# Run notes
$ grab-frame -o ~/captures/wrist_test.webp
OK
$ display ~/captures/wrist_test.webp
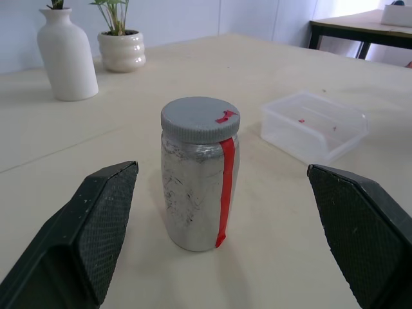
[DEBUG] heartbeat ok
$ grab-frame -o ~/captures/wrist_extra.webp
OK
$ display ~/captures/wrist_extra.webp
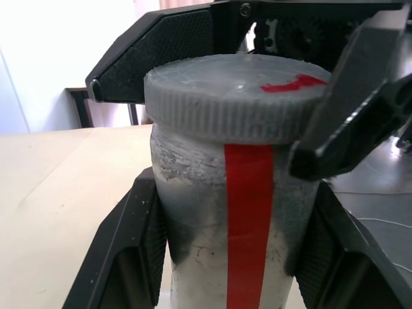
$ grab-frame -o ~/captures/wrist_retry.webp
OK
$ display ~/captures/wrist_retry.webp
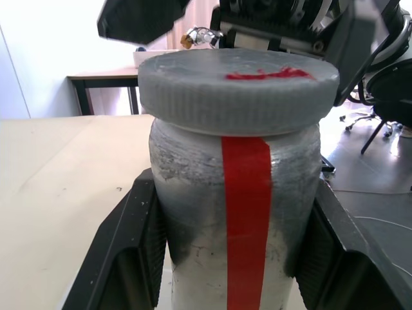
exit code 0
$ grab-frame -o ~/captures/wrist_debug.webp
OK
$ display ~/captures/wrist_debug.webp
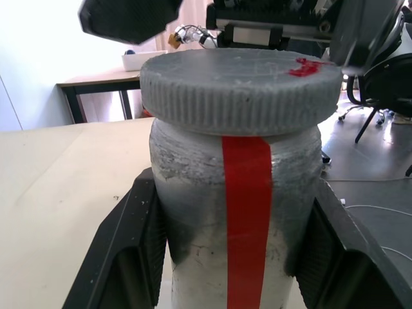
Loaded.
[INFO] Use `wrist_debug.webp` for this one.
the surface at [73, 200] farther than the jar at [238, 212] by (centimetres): 27.7
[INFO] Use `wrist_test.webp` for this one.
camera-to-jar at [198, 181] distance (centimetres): 15.5
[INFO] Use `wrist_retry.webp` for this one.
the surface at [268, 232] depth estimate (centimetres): 6.2
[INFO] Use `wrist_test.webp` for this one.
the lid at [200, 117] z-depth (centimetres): 14.9
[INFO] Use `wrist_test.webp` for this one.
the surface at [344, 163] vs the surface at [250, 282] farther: surface at [344, 163]
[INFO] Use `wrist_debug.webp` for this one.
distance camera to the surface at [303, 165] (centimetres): 5.9
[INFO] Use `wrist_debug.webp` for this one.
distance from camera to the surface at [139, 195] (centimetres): 7.0
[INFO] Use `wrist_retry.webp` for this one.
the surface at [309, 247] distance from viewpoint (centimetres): 6.9
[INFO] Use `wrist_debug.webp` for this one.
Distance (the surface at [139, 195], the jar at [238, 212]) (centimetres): 2.8
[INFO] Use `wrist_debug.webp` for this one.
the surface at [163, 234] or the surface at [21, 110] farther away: surface at [21, 110]
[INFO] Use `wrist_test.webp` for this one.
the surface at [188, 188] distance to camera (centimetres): 15.9
